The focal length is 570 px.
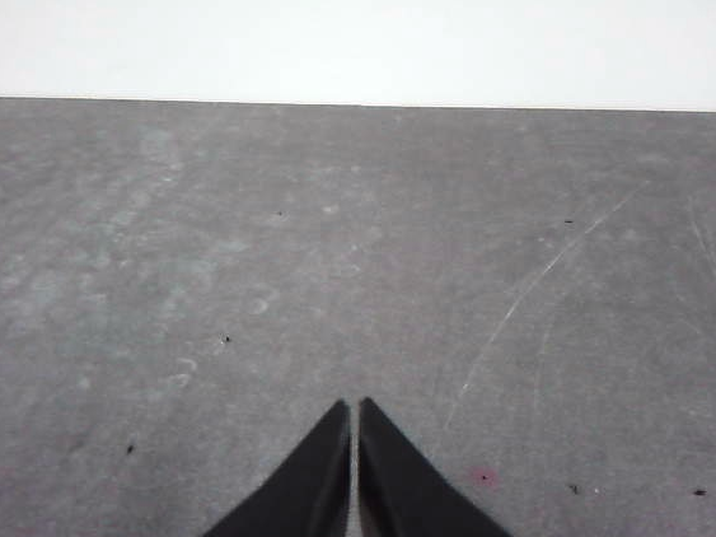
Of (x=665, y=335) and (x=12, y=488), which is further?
(x=665, y=335)

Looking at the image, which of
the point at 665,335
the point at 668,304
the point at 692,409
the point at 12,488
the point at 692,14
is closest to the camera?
the point at 12,488

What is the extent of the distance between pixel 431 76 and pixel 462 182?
0.713 ft

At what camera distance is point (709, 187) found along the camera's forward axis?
1.650 ft

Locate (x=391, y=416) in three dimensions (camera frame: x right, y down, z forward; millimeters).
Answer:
(16, 71, 275)

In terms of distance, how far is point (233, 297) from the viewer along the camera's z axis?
0.355m

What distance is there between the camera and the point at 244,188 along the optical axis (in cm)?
48.9

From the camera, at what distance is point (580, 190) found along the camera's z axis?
494 millimetres

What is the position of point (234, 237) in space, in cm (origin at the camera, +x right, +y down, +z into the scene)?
(-9.1, -2.3, 42.0)

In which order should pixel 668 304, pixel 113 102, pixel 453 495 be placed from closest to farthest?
1. pixel 453 495
2. pixel 668 304
3. pixel 113 102

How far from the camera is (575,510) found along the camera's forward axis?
0.765 ft

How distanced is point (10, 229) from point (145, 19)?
337 mm

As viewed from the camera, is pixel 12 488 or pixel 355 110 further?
pixel 355 110

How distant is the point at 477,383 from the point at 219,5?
1.753ft

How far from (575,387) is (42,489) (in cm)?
25.1

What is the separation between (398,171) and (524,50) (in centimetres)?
24.7

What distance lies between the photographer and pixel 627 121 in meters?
0.648

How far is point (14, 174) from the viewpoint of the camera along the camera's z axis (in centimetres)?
50.6

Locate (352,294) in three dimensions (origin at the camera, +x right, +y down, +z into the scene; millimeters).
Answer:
(-3, 16, 360)

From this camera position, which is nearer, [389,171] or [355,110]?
[389,171]

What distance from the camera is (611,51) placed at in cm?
64.6

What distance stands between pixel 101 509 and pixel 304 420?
9.2cm

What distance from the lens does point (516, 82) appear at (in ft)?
2.192
